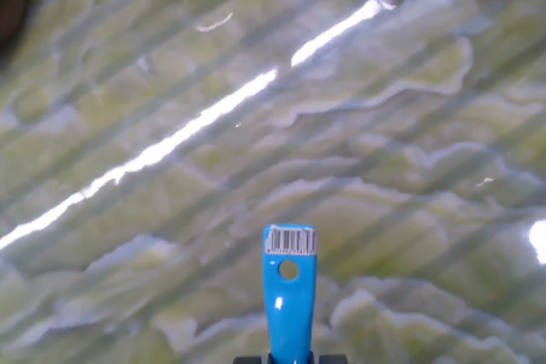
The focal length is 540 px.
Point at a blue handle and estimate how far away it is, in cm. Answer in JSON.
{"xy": [288, 237], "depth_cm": 16.3}
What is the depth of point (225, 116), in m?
0.374
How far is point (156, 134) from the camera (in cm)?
37.6
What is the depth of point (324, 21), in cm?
38.1
